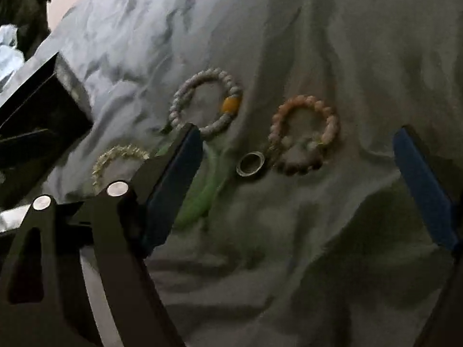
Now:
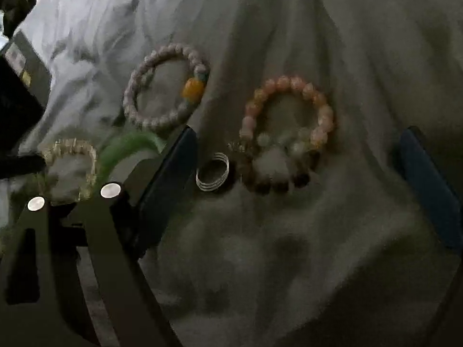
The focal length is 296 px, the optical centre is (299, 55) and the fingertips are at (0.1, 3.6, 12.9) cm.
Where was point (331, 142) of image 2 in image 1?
[335, 140]
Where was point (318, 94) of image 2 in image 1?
[326, 108]
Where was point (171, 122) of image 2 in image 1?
[212, 130]
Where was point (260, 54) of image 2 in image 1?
[282, 79]
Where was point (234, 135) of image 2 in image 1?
[265, 138]
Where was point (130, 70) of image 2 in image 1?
[174, 90]
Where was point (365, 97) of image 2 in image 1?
[359, 110]
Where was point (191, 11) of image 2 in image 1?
[223, 41]
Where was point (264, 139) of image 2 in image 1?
[288, 140]
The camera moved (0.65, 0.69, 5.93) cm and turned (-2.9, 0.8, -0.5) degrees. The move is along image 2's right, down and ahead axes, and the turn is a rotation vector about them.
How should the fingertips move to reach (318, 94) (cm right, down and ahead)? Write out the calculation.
Match in image 1: (326, 108)
Lens distortion: small
Corrected for the turn = (326, 108) rotated by (2.9, -0.8, 0.5) degrees = (321, 93)
Parallax in x = 321 - 318 = 3 px, too small to triangulate
Depth by eye ≈ 14.9 cm
Right of the camera = (x - centre x) · depth / focal length = (318 - 299) · 14.9 / 296 = 1.0 cm
Down from the camera = (y - centre y) · depth / focal length = (94 - 55) · 14.9 / 296 = 2.0 cm
Offset = (right, down, depth) - fingertips = (1.0, 2.0, 14.9) - (0.1, 3.6, 12.9) = (0.9, -1.6, 2.0) cm
Between the fingers? no
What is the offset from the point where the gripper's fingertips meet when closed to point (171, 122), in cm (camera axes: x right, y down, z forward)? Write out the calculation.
Match in image 1: (212, 130)
Lens distortion: too large to triangulate
Depth by eye ≈ 16.1 cm
Right of the camera ≈ -7.7 cm
Down from the camera ≈ 4.0 cm
Offset = (right, down, depth) - fingertips = (-7.7, 4.0, 16.1) - (0.1, 3.6, 12.9) = (-7.8, 0.4, 3.2) cm
Between the fingers? no
